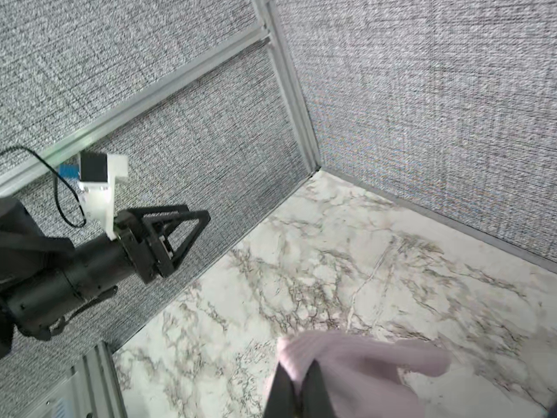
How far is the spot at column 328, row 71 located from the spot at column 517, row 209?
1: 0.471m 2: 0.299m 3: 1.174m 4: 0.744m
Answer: 1: 0.471m
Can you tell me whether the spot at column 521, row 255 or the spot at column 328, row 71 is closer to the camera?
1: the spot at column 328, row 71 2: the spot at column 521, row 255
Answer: 2: the spot at column 521, row 255
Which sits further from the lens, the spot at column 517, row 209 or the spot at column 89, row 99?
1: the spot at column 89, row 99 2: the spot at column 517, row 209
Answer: 1: the spot at column 89, row 99
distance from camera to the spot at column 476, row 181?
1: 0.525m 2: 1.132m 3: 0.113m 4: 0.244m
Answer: 1: 0.525m
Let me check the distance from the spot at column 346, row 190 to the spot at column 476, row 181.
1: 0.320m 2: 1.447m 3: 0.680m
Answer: 1: 0.320m
